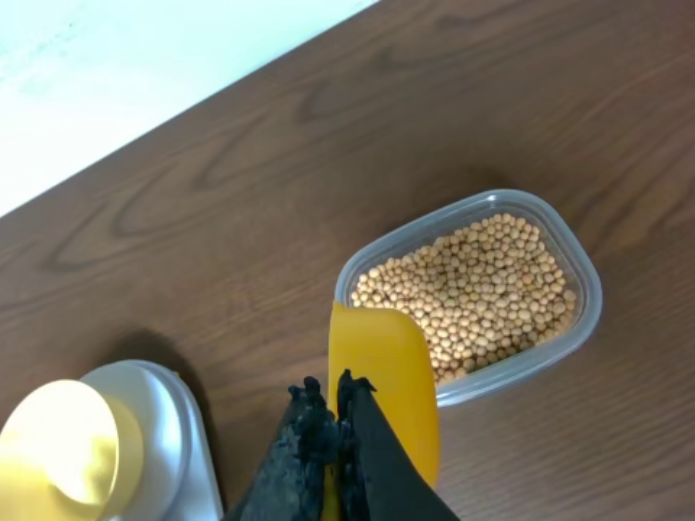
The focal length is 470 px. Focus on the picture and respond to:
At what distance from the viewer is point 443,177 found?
422 mm

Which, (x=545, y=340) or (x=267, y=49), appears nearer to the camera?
(x=545, y=340)

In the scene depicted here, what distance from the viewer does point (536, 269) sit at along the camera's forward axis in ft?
1.05

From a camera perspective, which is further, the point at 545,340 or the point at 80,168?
the point at 80,168

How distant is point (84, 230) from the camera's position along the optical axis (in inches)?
20.08

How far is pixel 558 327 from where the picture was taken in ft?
0.98

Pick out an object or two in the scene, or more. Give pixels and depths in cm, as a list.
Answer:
- bowl (55, 463): 36.5 cm
- beans (475, 287): 32.9 cm

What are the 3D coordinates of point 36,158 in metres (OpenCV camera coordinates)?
(-0.350, -0.115, 0.505)

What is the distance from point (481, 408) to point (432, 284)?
0.328 ft

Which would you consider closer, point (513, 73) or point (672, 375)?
point (672, 375)

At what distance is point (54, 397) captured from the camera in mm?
347

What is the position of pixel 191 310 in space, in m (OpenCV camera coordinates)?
(-0.148, 0.048, 0.439)

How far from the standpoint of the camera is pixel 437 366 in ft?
1.04

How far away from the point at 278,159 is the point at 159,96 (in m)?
0.16

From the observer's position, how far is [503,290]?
1.059ft

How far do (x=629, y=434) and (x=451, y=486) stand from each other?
12.3 cm

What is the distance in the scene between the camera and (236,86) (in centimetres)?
52.7

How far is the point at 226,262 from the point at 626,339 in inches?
13.19
